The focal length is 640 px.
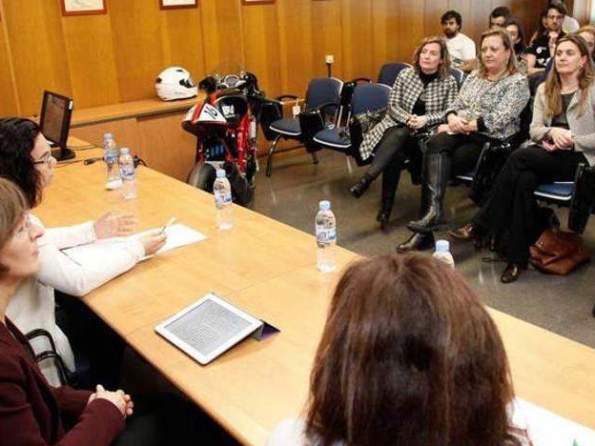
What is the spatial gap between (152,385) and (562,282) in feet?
7.28

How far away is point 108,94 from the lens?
551 cm

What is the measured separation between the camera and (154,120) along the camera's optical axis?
528 centimetres

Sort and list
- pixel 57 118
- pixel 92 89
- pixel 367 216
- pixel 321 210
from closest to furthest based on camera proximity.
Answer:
pixel 321 210 → pixel 57 118 → pixel 367 216 → pixel 92 89

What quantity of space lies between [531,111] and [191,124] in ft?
7.25

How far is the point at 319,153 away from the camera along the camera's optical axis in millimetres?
6520

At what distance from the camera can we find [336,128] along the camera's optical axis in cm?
507

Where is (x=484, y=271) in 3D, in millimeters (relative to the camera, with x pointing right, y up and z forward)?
(1080, -277, 3653)

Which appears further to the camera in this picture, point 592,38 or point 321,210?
point 592,38

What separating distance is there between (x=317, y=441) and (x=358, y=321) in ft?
0.66

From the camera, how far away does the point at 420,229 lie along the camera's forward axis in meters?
3.85

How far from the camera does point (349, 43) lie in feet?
22.6

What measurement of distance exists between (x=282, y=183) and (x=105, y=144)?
82.4 inches

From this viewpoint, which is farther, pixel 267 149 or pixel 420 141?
pixel 267 149

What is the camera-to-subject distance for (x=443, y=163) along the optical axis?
3902 mm

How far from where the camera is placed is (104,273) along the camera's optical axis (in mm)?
2054

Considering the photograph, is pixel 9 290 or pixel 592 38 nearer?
pixel 9 290

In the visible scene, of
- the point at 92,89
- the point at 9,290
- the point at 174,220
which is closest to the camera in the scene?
the point at 9,290

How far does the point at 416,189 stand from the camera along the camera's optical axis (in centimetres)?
522

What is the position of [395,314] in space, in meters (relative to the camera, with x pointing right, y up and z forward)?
(0.13, -0.12, 0.82)

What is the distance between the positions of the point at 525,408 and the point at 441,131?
289cm

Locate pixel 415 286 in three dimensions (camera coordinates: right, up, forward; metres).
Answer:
(0.16, -0.08, 0.84)

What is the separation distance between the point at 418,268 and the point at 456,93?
12.2 feet
